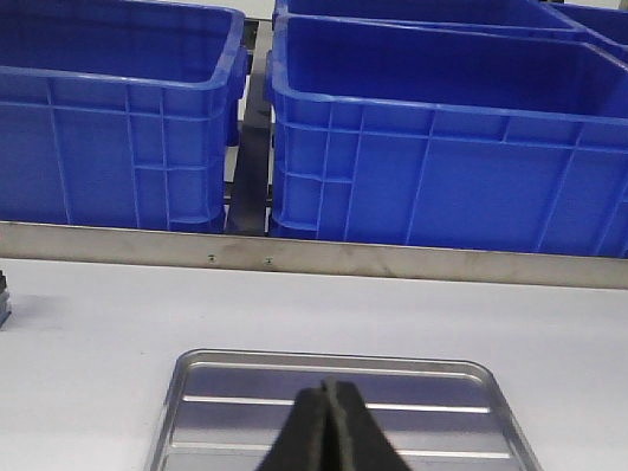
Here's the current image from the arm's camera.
| the tray at column 442, row 411 left/right from fingers | Right 3.3 inches. |
| jaw tips to the tray at column 442, row 411 forward along the approach axis | 9.9 inches. |
